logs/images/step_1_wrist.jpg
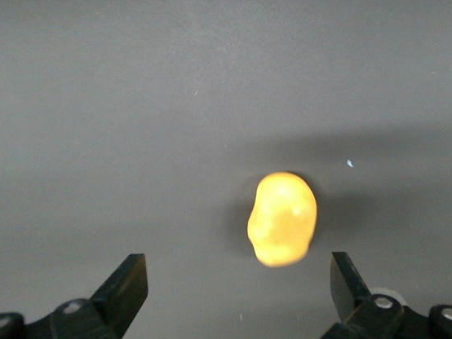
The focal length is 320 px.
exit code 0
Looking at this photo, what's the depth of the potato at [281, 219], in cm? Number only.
29.5

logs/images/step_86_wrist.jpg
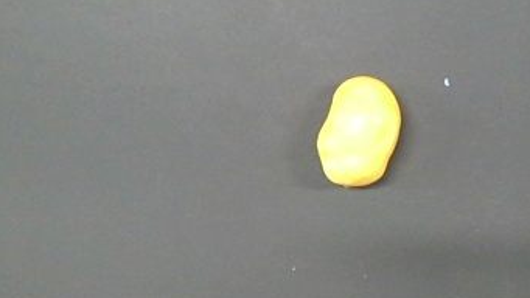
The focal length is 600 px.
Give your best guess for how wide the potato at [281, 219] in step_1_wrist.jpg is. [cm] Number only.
6.4

